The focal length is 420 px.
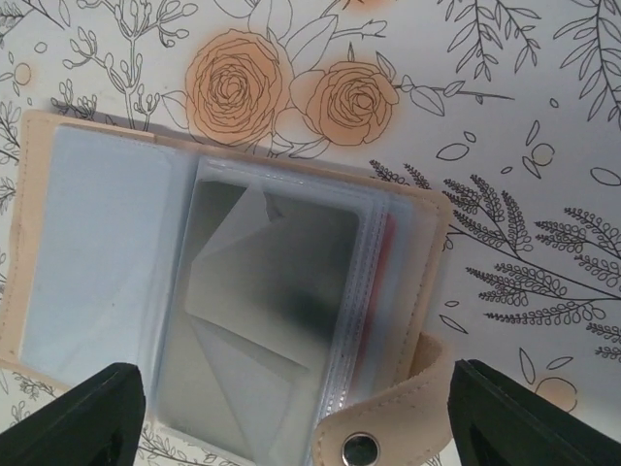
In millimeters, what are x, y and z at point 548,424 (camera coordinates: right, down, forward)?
(36, 29, 63)

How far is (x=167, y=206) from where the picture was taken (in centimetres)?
14.0

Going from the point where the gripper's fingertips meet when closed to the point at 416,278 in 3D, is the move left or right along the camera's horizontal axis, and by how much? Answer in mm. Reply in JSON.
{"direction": "right", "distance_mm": 34}

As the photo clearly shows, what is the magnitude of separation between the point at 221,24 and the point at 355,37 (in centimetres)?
4.7

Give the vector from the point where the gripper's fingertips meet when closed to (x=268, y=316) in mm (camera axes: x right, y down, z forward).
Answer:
(-11, -8, 37)

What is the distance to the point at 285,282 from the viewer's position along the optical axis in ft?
0.426

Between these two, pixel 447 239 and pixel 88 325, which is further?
pixel 88 325

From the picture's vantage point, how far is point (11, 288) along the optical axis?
170 mm

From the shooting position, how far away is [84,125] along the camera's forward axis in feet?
0.493

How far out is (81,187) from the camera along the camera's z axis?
0.490 ft

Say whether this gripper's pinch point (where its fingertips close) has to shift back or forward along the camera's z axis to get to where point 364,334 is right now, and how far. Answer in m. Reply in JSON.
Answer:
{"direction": "forward", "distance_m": 0.034}

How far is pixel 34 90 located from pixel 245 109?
0.095 meters

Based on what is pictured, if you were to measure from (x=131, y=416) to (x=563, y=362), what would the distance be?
114 mm

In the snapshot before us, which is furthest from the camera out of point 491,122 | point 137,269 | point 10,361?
point 10,361

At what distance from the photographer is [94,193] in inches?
5.82

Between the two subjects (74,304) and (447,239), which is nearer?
(447,239)

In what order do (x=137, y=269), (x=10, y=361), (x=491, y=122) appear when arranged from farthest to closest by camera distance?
(x=10, y=361) > (x=137, y=269) > (x=491, y=122)

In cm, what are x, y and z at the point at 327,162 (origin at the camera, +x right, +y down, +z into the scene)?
(0.5, -2.2, 13.4)

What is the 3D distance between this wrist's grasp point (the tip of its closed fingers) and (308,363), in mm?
38

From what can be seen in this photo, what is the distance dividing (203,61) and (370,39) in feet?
0.188

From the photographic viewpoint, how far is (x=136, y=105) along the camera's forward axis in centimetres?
15.1

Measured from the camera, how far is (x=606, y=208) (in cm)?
11.4

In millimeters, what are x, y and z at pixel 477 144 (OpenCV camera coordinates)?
(48, -25, 122)

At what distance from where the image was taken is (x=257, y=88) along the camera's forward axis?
0.139 metres

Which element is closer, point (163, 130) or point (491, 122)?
point (491, 122)

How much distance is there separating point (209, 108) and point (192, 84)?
1.1 cm
